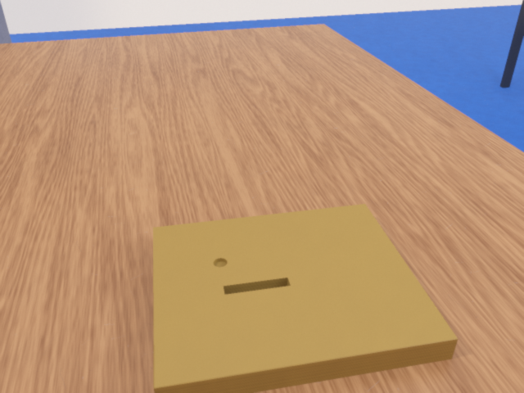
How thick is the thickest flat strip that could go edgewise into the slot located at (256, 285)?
0.010 meters
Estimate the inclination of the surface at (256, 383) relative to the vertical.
0 degrees
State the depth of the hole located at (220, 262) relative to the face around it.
0.004 meters
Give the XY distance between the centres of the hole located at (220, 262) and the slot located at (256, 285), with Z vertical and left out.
0.043 meters
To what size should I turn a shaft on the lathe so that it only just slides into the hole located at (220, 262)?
0.012 meters
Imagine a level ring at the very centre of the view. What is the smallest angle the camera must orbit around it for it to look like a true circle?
58 degrees
